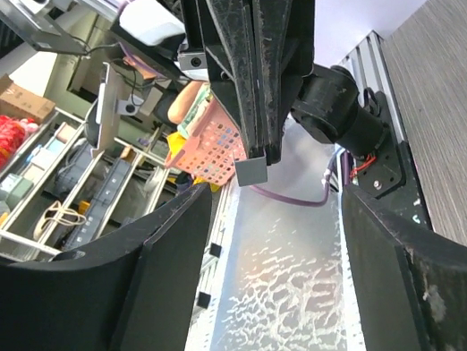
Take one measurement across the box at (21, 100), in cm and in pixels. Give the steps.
Actual size ~ 28.2 cm
Opposite edges: (13, 116), (28, 90)
Apparent size = sqrt((28 - 13)**2 + (116 - 90)**2) = 30 px
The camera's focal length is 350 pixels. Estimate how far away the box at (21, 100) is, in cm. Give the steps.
Depth = focal length * actual size / apparent size = 350 * 28.2 / 30 = 329.0 cm
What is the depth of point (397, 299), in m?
0.079
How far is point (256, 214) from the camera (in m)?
0.741
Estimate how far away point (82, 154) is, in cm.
342.7
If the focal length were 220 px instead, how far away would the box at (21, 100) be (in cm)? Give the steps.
Depth = focal length * actual size / apparent size = 220 * 28.2 / 30 = 206.8 cm
